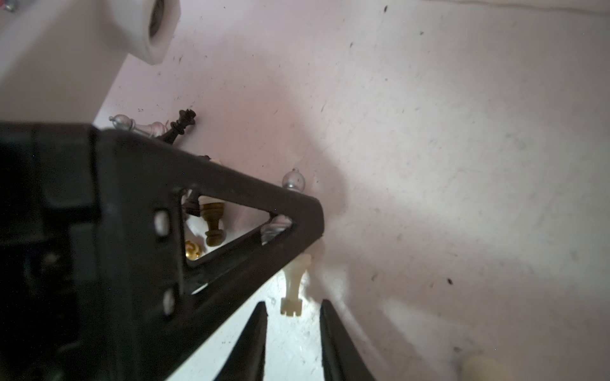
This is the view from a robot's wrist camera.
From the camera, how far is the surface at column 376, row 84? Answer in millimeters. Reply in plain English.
I'd say 118 mm.

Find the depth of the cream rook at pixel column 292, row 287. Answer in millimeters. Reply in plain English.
Roughly 109 mm.

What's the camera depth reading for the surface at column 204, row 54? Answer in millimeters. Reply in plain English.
Somewhere near 201 mm.

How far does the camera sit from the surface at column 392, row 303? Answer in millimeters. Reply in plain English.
Maybe 102 mm.

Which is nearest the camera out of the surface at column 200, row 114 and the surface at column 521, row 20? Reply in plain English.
Closer: the surface at column 521, row 20

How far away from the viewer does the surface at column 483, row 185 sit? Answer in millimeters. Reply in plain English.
The camera is 91 mm from the surface at column 483, row 185.

